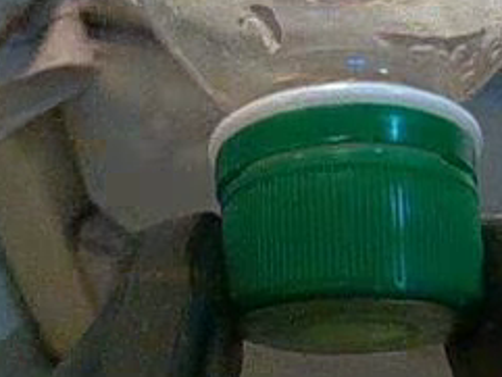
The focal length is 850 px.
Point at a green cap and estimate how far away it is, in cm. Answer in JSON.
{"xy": [348, 198], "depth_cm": 8.2}
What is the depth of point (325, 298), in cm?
8.0
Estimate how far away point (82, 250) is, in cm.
95.7
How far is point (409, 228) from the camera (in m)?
0.08
